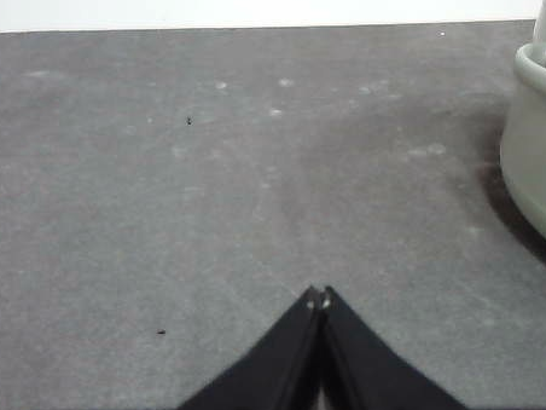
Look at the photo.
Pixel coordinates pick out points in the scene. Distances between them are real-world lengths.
<question>distance between the spot at (414,177) and the spot at (348,30)? Round it.</question>
<answer>Looks like 36 cm.</answer>
<question>Identify the one closer to the camera: the spot at (480,402) or the spot at (414,177).</question>
<answer>The spot at (480,402) is nearer.</answer>
<question>Give the 3D distance separating the spot at (480,402) and the spot at (301,81). Round it.</question>
<answer>Around 39 cm.</answer>
<question>I want to know how far the spot at (528,97) is from the camera. Round it.</question>
<answer>30 cm, roughly.</answer>
<question>Compute the norm of the vector from the spot at (29,386) to the spot at (518,28). Round it.</question>
<answer>They're about 68 cm apart.</answer>
<question>Checking: how far is the spot at (301,81) from my camera right now? Round it.</question>
<answer>56 cm or so.</answer>
<question>What depth would a depth sensor at the camera report for the spot at (348,30)? Round it.</question>
<answer>Around 69 cm.</answer>
